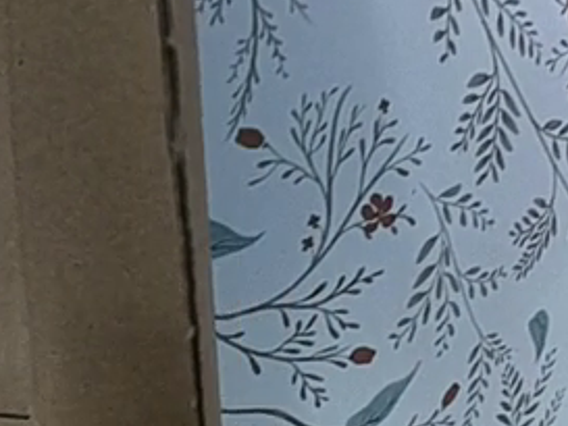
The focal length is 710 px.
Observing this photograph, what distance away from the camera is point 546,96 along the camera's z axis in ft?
0.80

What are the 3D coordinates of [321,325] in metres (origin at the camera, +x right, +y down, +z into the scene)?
(0.012, 0.035, 0.217)

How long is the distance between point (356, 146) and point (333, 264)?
3.6cm

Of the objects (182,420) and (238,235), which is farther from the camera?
(238,235)

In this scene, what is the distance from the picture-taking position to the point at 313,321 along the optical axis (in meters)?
0.21

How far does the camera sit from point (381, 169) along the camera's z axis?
21.3 cm

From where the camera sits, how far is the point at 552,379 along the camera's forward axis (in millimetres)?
288

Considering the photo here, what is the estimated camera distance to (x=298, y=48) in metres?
0.19

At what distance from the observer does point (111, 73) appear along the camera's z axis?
0.382ft

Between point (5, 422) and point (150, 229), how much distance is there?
4.9 cm

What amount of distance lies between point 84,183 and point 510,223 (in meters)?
0.17

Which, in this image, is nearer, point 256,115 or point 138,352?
point 138,352

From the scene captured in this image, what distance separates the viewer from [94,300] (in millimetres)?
122

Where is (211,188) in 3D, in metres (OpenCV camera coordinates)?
(-0.019, -0.007, 0.187)

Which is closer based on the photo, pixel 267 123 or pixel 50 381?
pixel 50 381

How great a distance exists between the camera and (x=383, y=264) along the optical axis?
0.22 meters

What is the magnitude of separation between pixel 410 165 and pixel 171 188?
116 mm

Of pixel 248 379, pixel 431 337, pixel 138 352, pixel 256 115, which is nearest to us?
pixel 138 352

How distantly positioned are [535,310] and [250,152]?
145 mm

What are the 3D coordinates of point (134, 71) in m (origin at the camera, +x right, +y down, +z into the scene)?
(-0.025, -0.024, 0.117)

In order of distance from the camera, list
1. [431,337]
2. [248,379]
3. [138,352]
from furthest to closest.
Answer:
[431,337], [248,379], [138,352]

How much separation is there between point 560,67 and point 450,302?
9.4 cm

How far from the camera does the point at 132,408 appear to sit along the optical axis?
0.407ft
